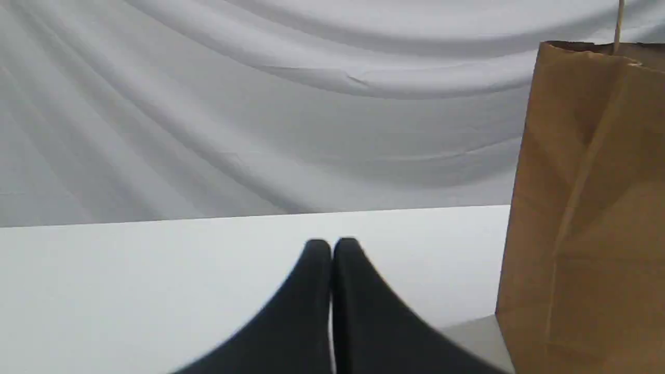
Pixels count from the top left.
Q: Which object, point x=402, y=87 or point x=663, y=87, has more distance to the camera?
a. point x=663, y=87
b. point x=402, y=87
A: b.
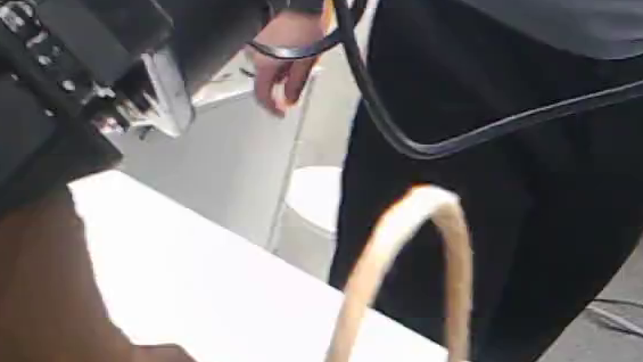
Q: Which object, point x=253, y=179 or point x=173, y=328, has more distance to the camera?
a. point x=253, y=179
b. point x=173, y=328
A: a.
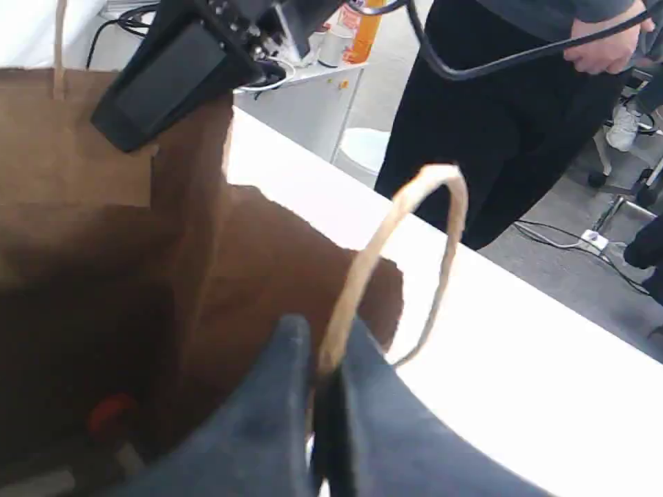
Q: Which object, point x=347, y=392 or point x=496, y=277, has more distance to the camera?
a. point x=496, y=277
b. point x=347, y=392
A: a.
